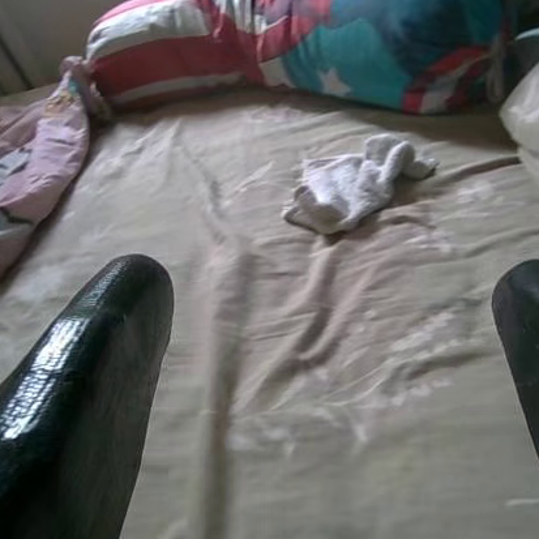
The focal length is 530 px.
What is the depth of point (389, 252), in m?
0.555
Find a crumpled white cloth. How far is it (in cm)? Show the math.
Position in the image: (353, 184)
Edges: (284, 210), (429, 159)
Size in the image = sqrt((429 - 284)^2 + (210 - 159)^2) = 154 px
True size ≈ 19.2 cm
Distance = focal length * true size / size in the image = 530 * 19.2 / 154 = 66.1 cm
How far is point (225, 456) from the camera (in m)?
0.403
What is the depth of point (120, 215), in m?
0.761
